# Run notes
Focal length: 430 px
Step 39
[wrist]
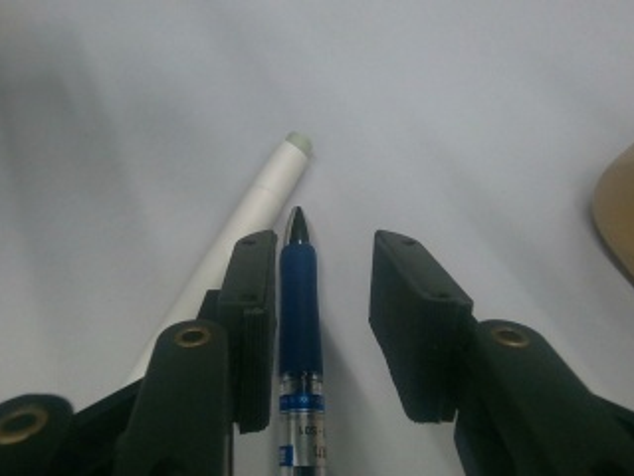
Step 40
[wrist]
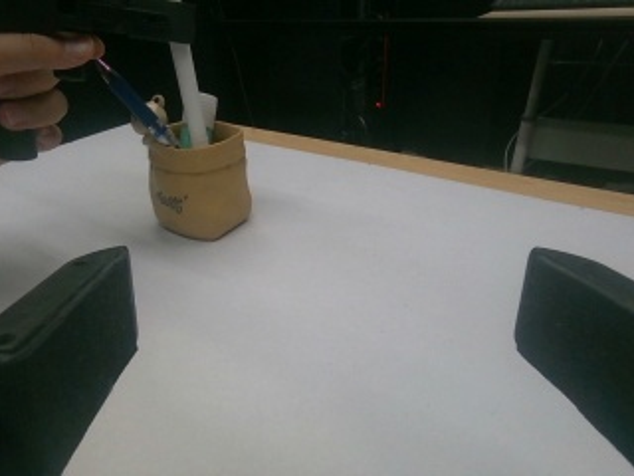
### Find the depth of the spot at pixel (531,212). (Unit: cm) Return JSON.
{"result_cm": 37.6}

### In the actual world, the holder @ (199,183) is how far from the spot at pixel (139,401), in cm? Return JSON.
{"result_cm": 16.4}

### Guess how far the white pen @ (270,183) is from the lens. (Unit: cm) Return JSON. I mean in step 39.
{"result_cm": 14.2}

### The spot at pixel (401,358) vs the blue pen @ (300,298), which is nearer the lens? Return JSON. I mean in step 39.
{"result": "spot at pixel (401,358)"}

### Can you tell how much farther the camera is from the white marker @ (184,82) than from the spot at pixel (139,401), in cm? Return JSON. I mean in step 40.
{"result_cm": 9.3}

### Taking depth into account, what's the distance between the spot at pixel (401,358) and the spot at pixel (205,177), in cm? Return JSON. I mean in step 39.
{"result_cm": 10.2}

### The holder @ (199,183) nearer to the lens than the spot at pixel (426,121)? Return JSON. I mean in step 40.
{"result": true}

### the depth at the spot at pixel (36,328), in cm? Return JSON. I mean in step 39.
{"result_cm": 11.9}

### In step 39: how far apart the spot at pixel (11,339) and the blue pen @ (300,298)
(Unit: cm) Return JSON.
{"result_cm": 8.5}

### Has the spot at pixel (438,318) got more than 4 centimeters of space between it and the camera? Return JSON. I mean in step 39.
{"result": true}

